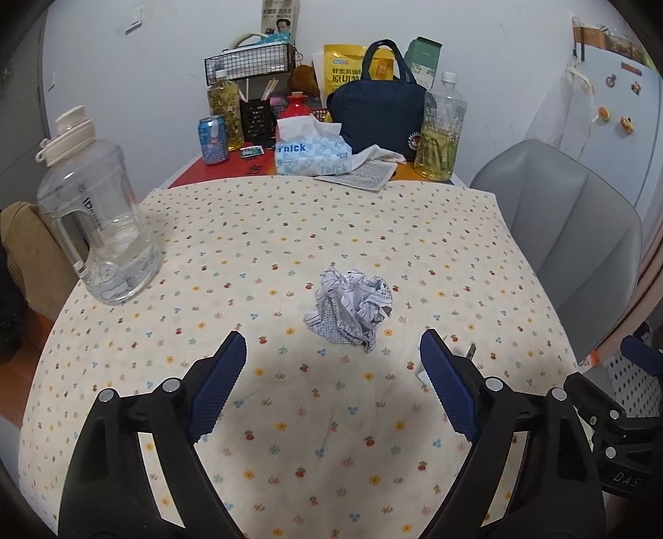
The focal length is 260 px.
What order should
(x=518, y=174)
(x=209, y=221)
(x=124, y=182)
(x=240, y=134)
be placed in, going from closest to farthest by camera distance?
(x=124, y=182), (x=209, y=221), (x=518, y=174), (x=240, y=134)

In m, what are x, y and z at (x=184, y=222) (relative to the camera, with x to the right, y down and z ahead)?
(-0.229, -0.068, 0.348)

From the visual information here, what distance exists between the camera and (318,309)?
0.211 meters

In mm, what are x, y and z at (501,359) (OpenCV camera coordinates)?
(165, 91, 195)

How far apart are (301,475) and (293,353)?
0.340 ft

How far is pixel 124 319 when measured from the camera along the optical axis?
21.3 cm

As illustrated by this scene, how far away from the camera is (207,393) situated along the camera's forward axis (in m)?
0.070

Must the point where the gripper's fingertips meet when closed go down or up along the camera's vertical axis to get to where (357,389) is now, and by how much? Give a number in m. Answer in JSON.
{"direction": "down", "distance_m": 0.063}

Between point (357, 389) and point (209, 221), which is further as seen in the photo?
point (209, 221)

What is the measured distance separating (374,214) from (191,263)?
259mm

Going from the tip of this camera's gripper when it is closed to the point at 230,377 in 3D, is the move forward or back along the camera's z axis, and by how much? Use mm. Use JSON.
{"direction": "back", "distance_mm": 40}

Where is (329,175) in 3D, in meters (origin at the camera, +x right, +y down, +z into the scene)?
(-0.003, -0.168, 0.454)

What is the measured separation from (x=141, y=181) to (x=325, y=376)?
1.179m

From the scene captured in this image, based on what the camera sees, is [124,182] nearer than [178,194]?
Yes

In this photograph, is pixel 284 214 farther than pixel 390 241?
Yes

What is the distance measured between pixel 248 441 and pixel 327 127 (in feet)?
1.540

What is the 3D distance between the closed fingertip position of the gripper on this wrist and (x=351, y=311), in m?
0.046

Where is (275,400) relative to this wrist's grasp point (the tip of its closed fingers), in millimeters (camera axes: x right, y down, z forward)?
(-42, 69, 44)

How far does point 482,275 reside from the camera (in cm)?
27.8

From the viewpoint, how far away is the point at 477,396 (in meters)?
0.064

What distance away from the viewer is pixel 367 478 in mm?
131

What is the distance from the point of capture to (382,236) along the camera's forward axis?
326mm

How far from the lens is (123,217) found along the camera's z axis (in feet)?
0.674

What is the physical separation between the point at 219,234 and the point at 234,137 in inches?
16.33

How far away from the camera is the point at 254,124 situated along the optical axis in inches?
24.39

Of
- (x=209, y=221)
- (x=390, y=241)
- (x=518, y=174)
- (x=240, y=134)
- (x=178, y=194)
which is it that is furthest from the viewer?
(x=240, y=134)

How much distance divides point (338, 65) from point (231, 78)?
31.1 cm
